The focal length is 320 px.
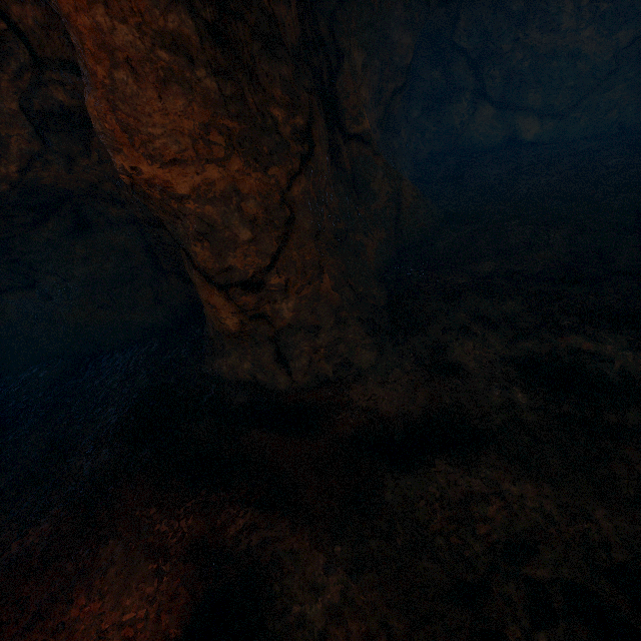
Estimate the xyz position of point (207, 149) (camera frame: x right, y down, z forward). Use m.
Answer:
(-0.90, -1.37, 2.56)

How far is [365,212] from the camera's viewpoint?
5.02 meters

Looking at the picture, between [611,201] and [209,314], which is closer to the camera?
[209,314]

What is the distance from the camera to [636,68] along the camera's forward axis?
691 cm

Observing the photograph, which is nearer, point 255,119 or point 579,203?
point 255,119

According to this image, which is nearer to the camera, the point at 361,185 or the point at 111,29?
the point at 111,29

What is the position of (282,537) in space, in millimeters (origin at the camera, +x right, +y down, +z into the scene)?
(-265, 1529, 2260)

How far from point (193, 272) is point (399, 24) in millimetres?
6539

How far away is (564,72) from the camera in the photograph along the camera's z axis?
763cm

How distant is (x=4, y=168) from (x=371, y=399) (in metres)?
5.10

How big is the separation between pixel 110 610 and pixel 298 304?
2.65 meters

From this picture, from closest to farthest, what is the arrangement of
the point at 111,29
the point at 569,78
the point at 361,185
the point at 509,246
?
the point at 111,29
the point at 509,246
the point at 361,185
the point at 569,78

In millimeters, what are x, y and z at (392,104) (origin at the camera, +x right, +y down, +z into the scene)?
(1602, -4830, 7172)

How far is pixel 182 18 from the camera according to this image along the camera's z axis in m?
2.21

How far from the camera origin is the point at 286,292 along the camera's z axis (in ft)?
10.2

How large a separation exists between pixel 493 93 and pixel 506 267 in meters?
6.87

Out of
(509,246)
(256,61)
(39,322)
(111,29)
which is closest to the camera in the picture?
(111,29)

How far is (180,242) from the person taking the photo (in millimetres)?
3271

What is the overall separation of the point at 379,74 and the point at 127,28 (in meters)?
5.38

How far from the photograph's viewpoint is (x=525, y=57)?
7.71 m

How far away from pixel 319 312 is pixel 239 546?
6.67 feet

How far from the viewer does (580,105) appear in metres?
7.62

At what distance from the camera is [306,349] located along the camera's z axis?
10.9ft
